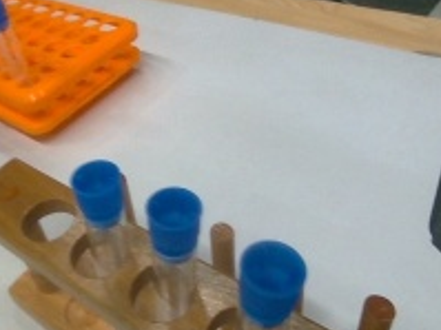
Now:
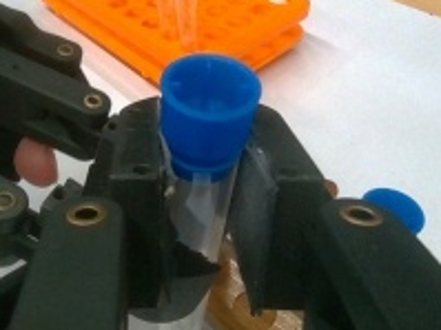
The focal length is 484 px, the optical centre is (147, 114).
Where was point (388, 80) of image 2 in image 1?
[218, 83]
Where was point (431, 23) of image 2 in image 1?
[255, 27]
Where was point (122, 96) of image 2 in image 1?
out of view
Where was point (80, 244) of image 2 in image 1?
on the gripper
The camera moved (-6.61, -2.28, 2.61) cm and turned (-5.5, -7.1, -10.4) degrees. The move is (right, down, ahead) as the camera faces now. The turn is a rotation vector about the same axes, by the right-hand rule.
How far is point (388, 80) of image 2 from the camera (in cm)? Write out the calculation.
Same point in image 1: (218, 83)
Lens distortion: small
With the camera's turn undone = (218, 83) rotated by (5.5, 7.1, 10.4) degrees = (290, 54)
Shift in x = 290 - 388 = -98 px
Pixels from centre = 290 - 147 = 143 px
Depth = (focal length * move right - pixels from centre * move ahead) / shift = (484 * (-6.61) - 143 * 2.61) / (-98) = (-3199.24 - 373.23) / (-98) = -3572.47 / (-98) = 36.5 cm
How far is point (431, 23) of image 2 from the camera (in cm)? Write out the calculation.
Same point in image 1: (255, 27)
Lens distortion: small
With the camera's turn undone = (255, 27) rotated by (5.5, 7.1, 10.4) degrees = (342, 2)
Shift in x = 342 - 431 = -89 px
Pixels from centre = 342 - 147 = 195 px
Depth = (focal length * move right - pixels from centre * move ahead) / shift = (484 * (-6.61) - 195 * 2.61) / (-89) = (-3199.24 - 508.95) / (-89) = -3708.19 / (-89) = 41.7 cm
